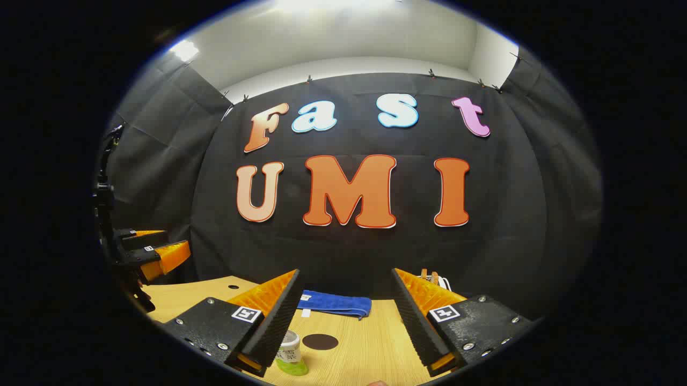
measured depth of the spot at pixel (467, 180): 20.7 inches.
the cloth near (335, 304) camera range: 18.8 inches.
the spot at pixel (269, 257) depth from viewpoint: 25.3 inches.
